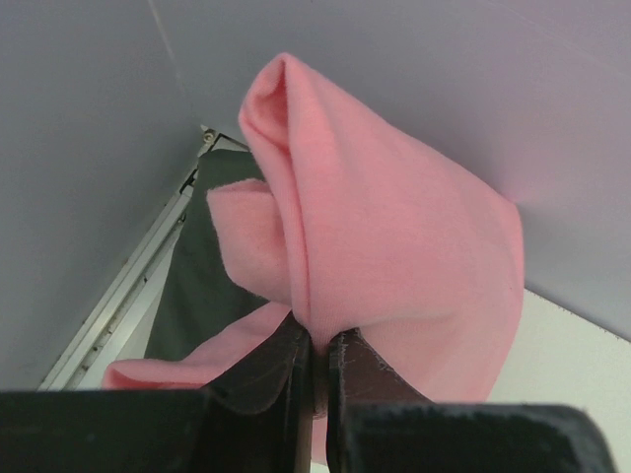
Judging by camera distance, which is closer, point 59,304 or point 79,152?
point 79,152

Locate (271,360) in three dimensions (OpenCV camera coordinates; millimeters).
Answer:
(-9, 27, 92)

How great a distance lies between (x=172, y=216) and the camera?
39.7 cm

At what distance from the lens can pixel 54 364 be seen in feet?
1.189

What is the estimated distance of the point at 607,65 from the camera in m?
0.168

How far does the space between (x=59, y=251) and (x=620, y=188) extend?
1.209 ft

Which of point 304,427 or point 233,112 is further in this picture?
point 233,112

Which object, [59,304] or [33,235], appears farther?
[59,304]

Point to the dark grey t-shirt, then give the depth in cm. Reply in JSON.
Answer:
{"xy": [200, 286], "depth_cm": 31.6}

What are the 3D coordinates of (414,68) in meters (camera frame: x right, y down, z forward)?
(0.054, -0.091, 0.227)

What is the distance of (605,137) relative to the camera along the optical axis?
0.655ft

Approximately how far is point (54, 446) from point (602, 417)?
0.432m

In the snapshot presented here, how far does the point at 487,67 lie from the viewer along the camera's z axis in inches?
7.93

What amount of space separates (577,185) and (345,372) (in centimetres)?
22.2

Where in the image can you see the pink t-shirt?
(388, 216)

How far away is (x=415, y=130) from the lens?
0.894 ft

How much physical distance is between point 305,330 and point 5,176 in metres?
0.221

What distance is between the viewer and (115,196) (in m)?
0.345

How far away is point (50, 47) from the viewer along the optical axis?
231mm
